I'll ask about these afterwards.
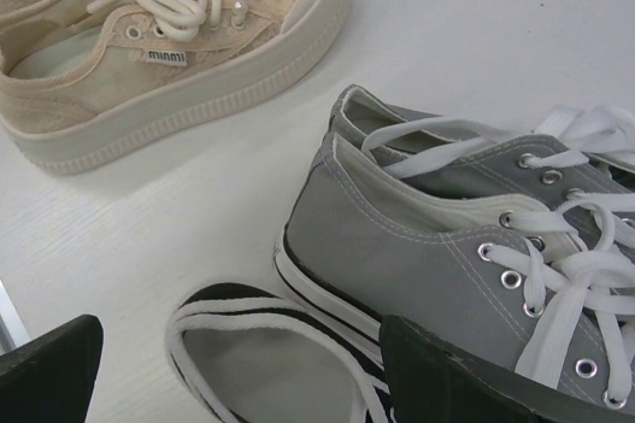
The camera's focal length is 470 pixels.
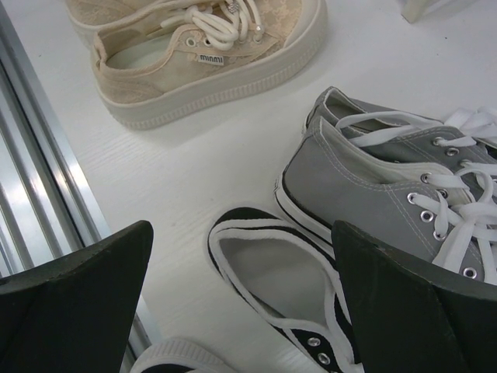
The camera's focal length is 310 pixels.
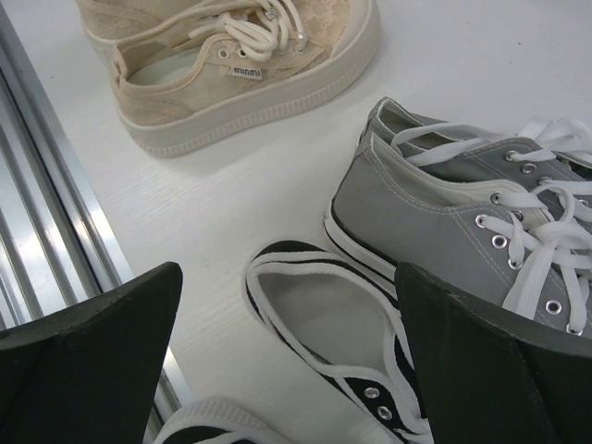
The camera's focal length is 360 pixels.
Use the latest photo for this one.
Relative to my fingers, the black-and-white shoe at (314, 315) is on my right.
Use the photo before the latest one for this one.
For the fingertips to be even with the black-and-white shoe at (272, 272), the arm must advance 42 millimetres.
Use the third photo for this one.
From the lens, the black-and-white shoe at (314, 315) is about 289 millimetres away.
